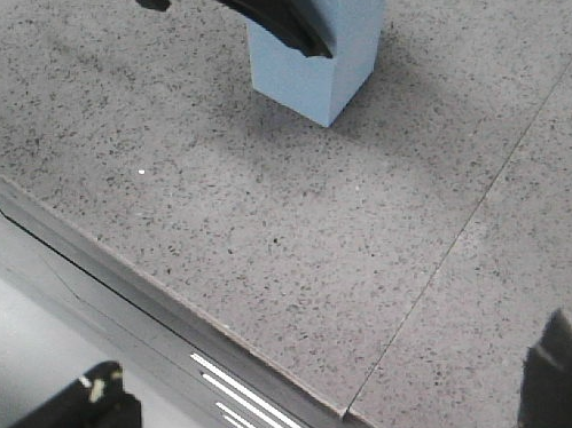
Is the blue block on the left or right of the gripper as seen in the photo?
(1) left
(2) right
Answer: (2)
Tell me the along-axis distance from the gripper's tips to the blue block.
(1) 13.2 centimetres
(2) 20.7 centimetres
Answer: (2)
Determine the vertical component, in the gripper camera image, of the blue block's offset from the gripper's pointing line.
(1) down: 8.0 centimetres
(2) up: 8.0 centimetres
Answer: (2)
